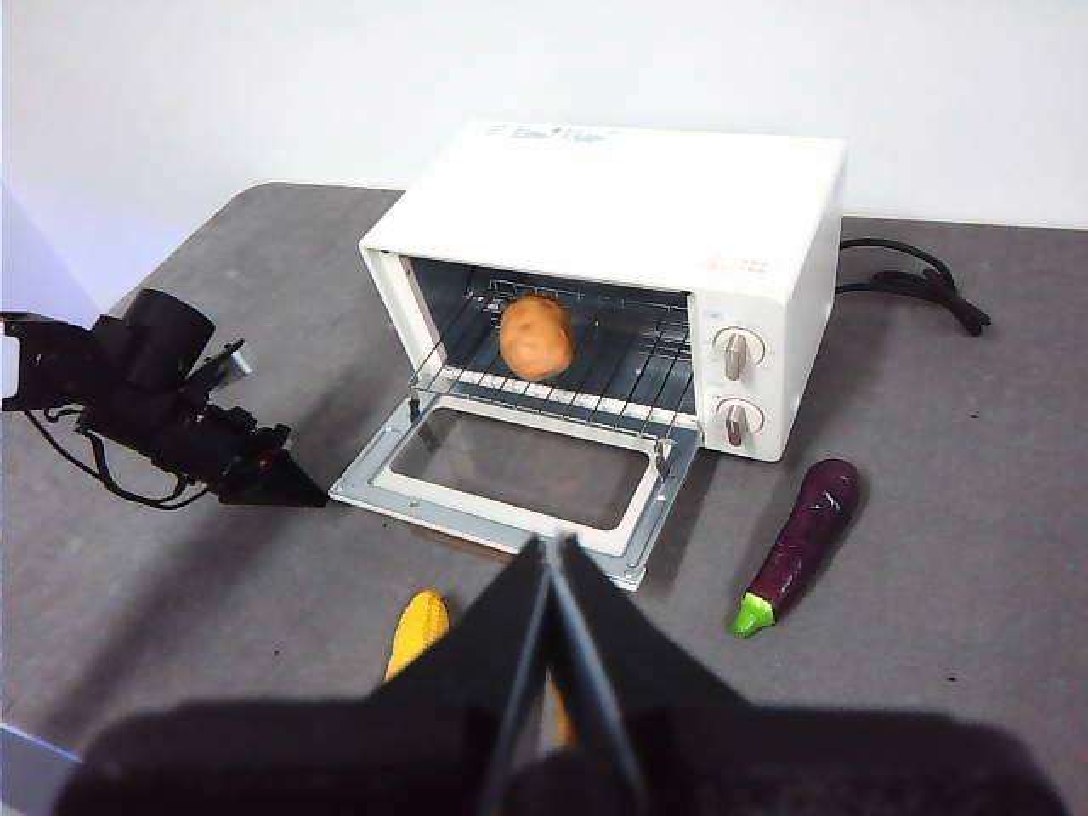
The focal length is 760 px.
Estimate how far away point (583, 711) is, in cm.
9.4
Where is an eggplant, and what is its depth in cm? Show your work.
Position in the image: (828, 497)
Edges: (761, 628), (846, 461)
Size in the image = sqrt((846 - 761)**2 + (628 - 461)**2) = 187 px
Real size ~ 15.0 cm
Depth = focal length * real size / size in the image = 760 * 15.0 / 187 = 61.0 cm
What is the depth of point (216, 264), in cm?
103.4
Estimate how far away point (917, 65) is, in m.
0.74
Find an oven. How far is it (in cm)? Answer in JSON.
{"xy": [692, 289], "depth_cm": 53.4}
